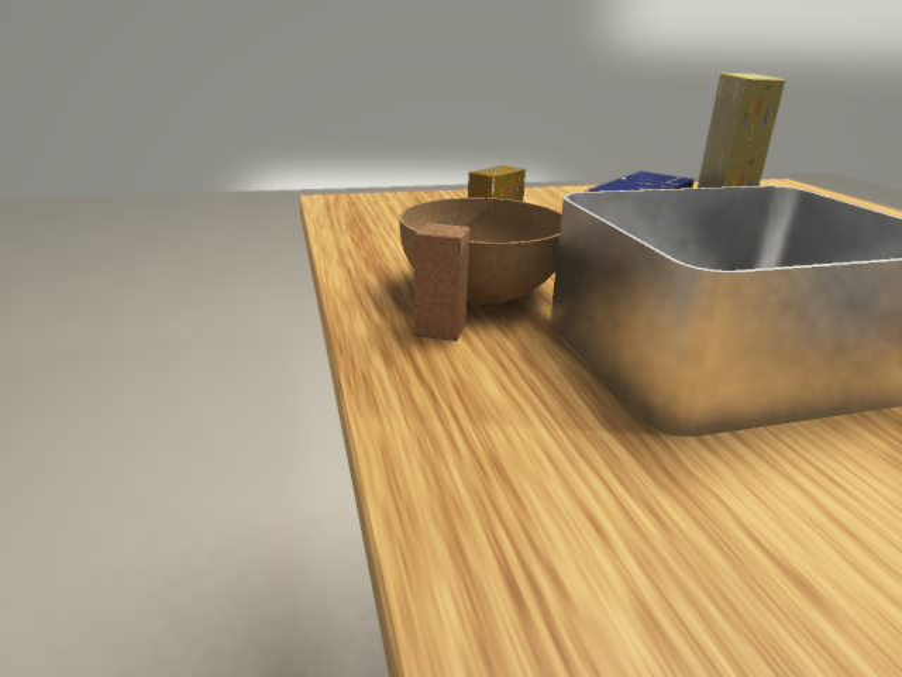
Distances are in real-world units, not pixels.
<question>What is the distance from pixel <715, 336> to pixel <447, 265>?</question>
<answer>17 centimetres</answer>
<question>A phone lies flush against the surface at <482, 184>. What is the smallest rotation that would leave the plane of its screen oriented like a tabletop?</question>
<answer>90°</answer>
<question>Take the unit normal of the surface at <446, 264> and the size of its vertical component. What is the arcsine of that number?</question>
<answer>0°</answer>
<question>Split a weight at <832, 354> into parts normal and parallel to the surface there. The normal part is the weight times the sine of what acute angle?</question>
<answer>0°</answer>
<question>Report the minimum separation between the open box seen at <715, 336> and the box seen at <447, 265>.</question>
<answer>6 centimetres</answer>
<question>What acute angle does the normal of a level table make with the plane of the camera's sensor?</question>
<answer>26°</answer>
